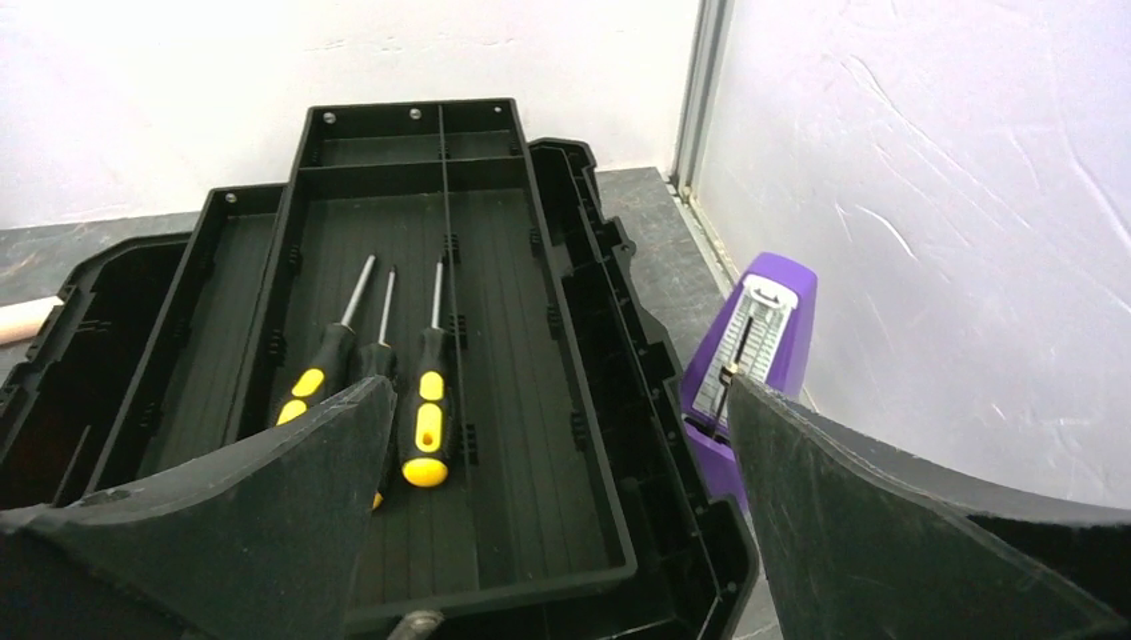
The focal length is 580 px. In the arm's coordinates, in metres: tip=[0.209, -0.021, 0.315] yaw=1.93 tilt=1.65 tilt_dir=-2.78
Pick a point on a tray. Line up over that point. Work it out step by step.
Tray: at (508, 539)
Spot straight below the gripper: (562, 561)
Error right in the image ≈ -0.022 m
Error up in the image ≈ 0.008 m
Image right, in the arm's axes = (cos(yaw), sin(yaw)) = (cos(1.93), sin(1.93)) = (-0.352, 0.936)
Image up, in the arm's axes = (-sin(yaw), cos(yaw)) = (-0.936, -0.352)
Move = error right × image right + error up × image up = -0.022 × (-0.352, 0.936) + 0.008 × (-0.936, -0.352) = (0.000, -0.023) m
Target = tip + move = (0.209, -0.021) + (0.000, -0.023) = (0.209, -0.044) m
Distance to move = √(0.000² + (-0.023)²) = 0.023 m
Lined up before moving (within 0.02 m)? 0.023 ≥ 0.02, so no
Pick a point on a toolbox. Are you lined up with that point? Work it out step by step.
Toolbox: at (571, 540)
Spot straight below the gripper: (562, 561)
Error right in the image ≈ 0.004 m
Error up in the image ≈ 0.008 m
Image right, in the arm's axes = (cos(yaw), sin(yaw)) = (cos(1.93), sin(1.93)) = (-0.352, 0.936)
Image up, in the arm's axes = (-sin(yaw), cos(yaw)) = (-0.936, -0.352)
Move = error right × image right + error up × image up = 0.004 × (-0.352, 0.936) + 0.008 × (-0.936, -0.352) = (-0.009, 0.001) m
Target = tip + move = (0.209, -0.021) + (-0.009, 0.001) = (0.200, -0.020) m
Distance to move = √((-0.009)² + 0.001²) = 0.009 m
Lined up (within 0.02 m)? 0.009 < 0.02, so yes
